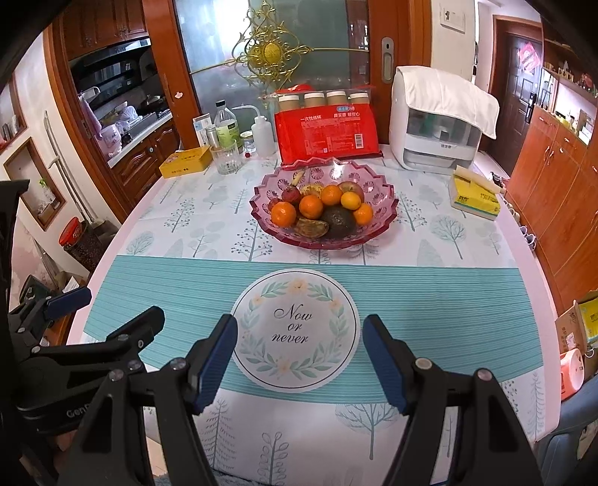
Checking: how far is point (469,258) from point (328,230), in mm?
299
Can you tell how far point (346,421) is from the camera, in mm?
240
Point (230,417) and point (469,258): which of them is farther from the lens?
point (469,258)
Range to point (328,230), in mm?
383
how far between point (230,417) and point (255,71)
In mm, please.
880
How far from the camera would you say point (255,71) is, in mm?
551
Measured from the camera, is point (223,339) farther than point (240,121)? Reply YES or NO.
NO
